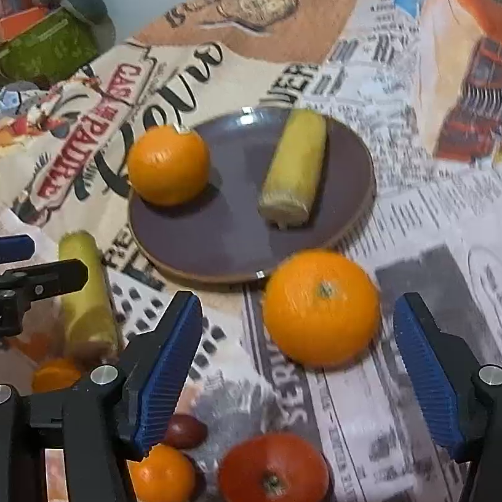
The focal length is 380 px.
> When handing tools across in bottom-to-top image order, which of the large orange at pixel (x=322, y=308) or the dark plum-like fruit at pixel (x=187, y=431) passes over first?
The dark plum-like fruit
> Moving at the same steady speed straight from the camera, which could the gripper reach last, the yellow-green corn cob or the large orange at pixel (x=322, y=308)?
The yellow-green corn cob
> After turning this image a quarter turn clockwise, is the red tomato at pixel (x=273, y=477) below or above the dark plum-like fruit at pixel (x=187, y=431)?
Below
> Tapping the dark plum-like fruit at pixel (x=187, y=431) on its right side as the camera sees it: will that move the dark plum-like fruit at pixel (x=187, y=431) away from the large orange at pixel (x=322, y=308)?
Yes
